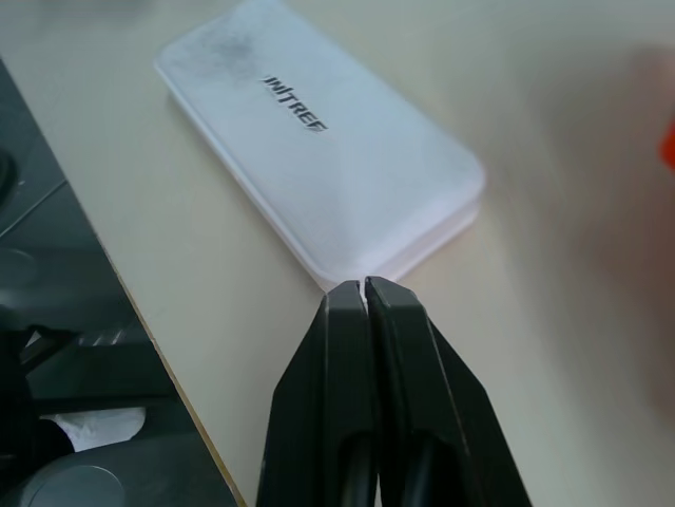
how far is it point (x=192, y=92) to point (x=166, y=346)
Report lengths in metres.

roughly 0.105 m

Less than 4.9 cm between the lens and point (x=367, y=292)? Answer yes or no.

no

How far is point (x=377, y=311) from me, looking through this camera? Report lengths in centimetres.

roughly 7.5 cm

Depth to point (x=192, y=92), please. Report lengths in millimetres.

roughly 175 mm

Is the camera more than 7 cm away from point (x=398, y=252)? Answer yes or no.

yes

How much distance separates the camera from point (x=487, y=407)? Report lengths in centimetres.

roughly 6.1 cm

